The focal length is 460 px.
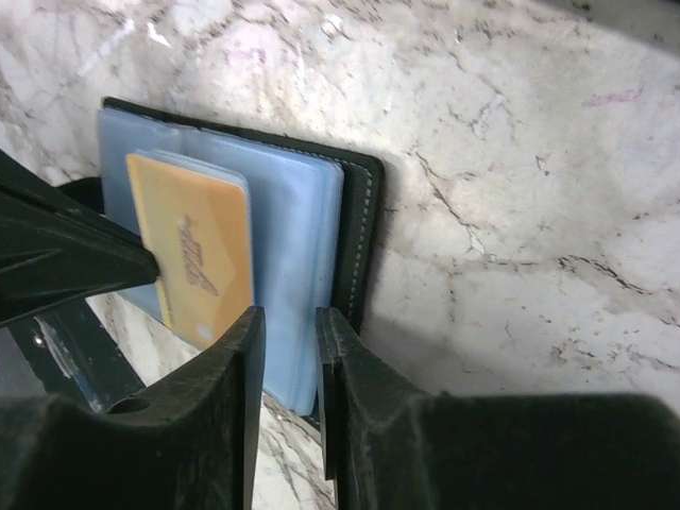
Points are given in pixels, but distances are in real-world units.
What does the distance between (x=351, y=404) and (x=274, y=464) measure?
0.146 metres

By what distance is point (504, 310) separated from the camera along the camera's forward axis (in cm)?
12.8

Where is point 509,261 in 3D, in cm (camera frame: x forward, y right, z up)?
(12.5, 4.5, -0.2)

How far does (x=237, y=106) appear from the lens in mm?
175

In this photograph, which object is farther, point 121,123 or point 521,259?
point 121,123

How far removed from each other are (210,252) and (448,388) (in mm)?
93

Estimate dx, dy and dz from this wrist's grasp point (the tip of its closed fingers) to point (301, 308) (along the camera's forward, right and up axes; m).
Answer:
(0.009, 0.002, 0.001)

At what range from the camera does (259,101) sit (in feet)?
0.551

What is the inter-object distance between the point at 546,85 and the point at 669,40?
0.078 ft

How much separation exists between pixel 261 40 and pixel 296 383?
0.124m

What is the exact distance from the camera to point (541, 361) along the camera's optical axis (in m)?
0.125

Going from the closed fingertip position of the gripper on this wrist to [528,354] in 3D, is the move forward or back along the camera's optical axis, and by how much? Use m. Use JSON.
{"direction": "back", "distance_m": 0.022}

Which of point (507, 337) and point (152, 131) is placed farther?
point (152, 131)

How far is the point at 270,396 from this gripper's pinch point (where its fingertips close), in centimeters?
5.3

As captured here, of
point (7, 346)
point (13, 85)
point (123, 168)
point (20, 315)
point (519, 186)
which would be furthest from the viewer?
point (7, 346)

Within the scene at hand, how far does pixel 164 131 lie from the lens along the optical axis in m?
0.179

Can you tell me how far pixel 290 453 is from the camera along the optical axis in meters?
0.192

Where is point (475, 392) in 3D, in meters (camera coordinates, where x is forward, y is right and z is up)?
(0.138, 0.040, -0.041)

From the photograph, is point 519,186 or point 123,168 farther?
point 123,168

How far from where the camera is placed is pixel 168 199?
0.161 meters

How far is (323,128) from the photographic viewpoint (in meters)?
0.153

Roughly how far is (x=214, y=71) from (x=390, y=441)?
0.172m

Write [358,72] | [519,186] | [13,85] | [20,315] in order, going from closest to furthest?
[519,186] → [358,72] → [20,315] → [13,85]

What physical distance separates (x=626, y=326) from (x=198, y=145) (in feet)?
0.480

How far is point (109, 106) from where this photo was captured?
0.213m

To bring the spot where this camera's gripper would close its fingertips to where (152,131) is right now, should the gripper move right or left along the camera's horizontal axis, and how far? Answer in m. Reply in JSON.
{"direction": "left", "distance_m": 0.061}

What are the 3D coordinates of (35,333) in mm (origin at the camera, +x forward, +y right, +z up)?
(339, -235, -60)
